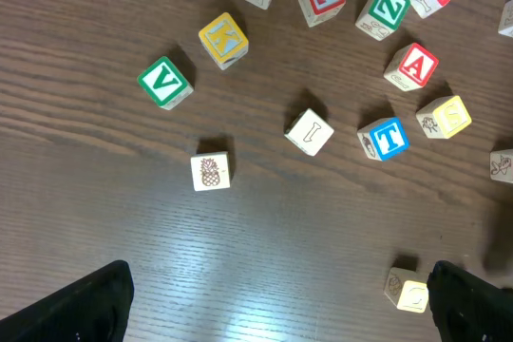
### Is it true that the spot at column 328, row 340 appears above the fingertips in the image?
no

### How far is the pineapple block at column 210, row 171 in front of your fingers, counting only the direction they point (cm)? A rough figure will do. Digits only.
16

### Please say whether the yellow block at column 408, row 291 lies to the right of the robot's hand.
yes

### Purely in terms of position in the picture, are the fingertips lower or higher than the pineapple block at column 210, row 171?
lower

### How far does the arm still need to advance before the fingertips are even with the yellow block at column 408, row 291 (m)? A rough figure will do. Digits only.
0.14

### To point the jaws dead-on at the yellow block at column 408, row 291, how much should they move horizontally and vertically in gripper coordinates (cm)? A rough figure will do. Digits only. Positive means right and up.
(13, -16)

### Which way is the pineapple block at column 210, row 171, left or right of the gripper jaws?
left

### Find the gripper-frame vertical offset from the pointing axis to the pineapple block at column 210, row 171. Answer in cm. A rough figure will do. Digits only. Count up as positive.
-4

